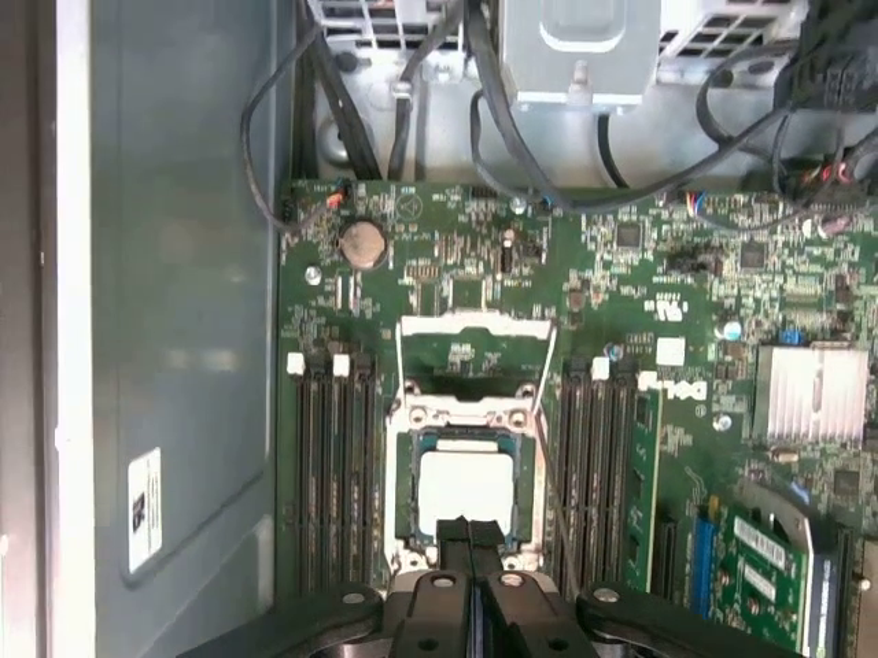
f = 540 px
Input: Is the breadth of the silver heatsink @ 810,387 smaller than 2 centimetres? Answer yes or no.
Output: No.
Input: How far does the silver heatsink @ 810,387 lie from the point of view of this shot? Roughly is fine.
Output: 25 centimetres.
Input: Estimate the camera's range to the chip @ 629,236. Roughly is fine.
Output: 26 centimetres.
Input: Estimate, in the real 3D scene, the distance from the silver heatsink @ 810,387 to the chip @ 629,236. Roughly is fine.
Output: 11 centimetres.
